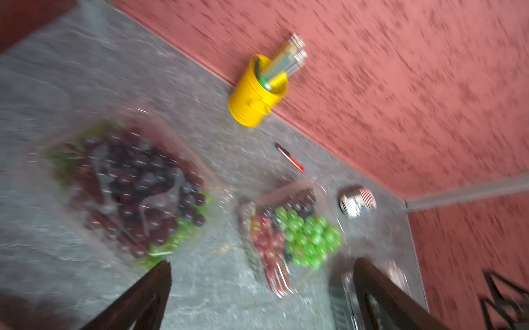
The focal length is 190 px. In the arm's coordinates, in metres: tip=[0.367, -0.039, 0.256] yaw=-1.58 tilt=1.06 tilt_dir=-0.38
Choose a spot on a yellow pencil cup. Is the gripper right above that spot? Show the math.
Yellow pencil cup: at (250, 103)
Going straight down, the gripper lands at: (175, 268)
Gap right in the image ≈ 0.079 m
Gap up in the image ≈ 0.289 m
Image right, in the arm's axes = (cos(yaw), sin(yaw)) = (cos(-1.58), sin(-1.58)) = (-0.009, -1.000)
Image up, in the arm's axes = (-sin(yaw), cos(yaw)) = (1.000, -0.009)
Move = gap right × image right + gap up × image up = 0.079 × (-0.009, -1.000) + 0.289 × (1.000, -0.009) = (0.288, -0.082) m
Goal = tip + move = (0.367, -0.039) + (0.288, -0.082) = (0.655, -0.121) m
Length of the move = √(0.288² + (-0.082)²) = 0.299 m
Lined up (within 0.02 m)? 0.299 ≥ 0.02, so no
